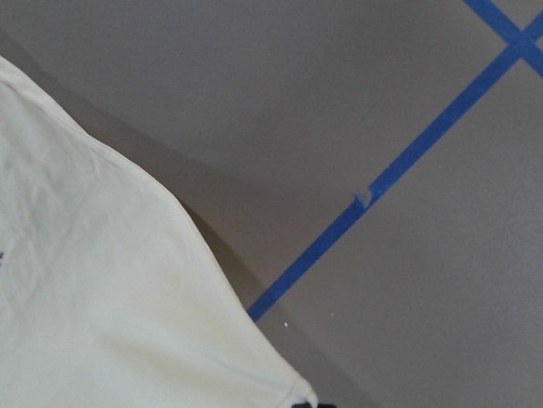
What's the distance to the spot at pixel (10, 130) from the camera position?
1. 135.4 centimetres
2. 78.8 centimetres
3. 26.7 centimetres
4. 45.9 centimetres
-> 3
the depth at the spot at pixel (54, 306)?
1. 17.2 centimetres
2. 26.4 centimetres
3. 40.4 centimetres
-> 2
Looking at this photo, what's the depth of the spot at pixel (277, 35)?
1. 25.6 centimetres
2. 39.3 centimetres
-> 1
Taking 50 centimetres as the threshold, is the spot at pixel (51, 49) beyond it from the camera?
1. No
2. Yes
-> 1
